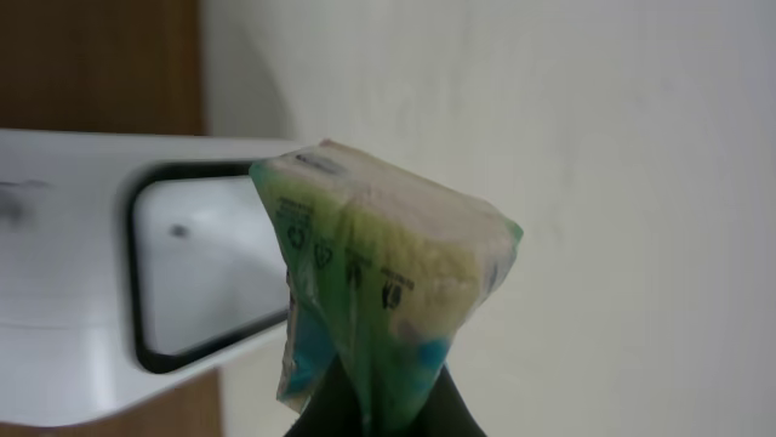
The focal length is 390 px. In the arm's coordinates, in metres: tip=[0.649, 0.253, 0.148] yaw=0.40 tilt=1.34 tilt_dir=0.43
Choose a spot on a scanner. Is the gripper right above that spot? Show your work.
Scanner: at (73, 279)
Going straight down, the gripper lands at: (99, 308)
Gap right in the image ≈ -0.001 m
Gap up in the image ≈ 0.009 m
Image right, in the arm's axes = (cos(yaw), sin(yaw)) = (cos(0.40), sin(0.40)) = (0.921, 0.389)
Image up, in the arm's axes = (-sin(yaw), cos(yaw)) = (-0.389, 0.921)
Move = gap right × image right + gap up × image up = -0.001 × (0.921, 0.389) + 0.009 × (-0.389, 0.921) = (-0.004, 0.008) m
Target = tip + move = (0.649, 0.253) + (-0.004, 0.008) = (0.645, 0.261) m
Distance to move = √((-0.004)² + 0.008²) = 0.009 m
Lined up (within 0.02 m)? 0.009 < 0.02, so yes
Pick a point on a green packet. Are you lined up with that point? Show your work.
Green packet: at (382, 285)
Going straight down, the gripper lands at: (99, 308)
Gap right in the image ≈ -0.014 m (measured in the arm's xy plane; from this camera angle, the point appears right of the landing spot)
Gap up in the image ≈ 0.030 m
Image right, in the arm's axes = (cos(yaw), sin(yaw)) = (cos(0.40), sin(0.40)) = (0.921, 0.389)
Image up, in the arm's axes = (-sin(yaw), cos(yaw)) = (-0.389, 0.921)
Move = gap right × image right + gap up × image up = -0.014 × (0.921, 0.389) + 0.030 × (-0.389, 0.921) = (-0.025, 0.022) m
Target = tip + move = (0.649, 0.253) + (-0.025, 0.022) = (0.624, 0.275) m
Distance to move = √((-0.025)² + 0.022²) = 0.033 m
Lined up (within 0.02 m)? 0.033 ≥ 0.02, so no
